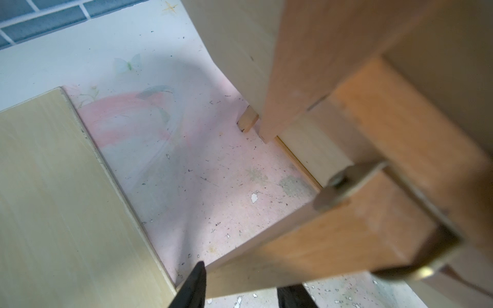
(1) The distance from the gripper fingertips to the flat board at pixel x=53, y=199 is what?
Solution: 10.0 inches
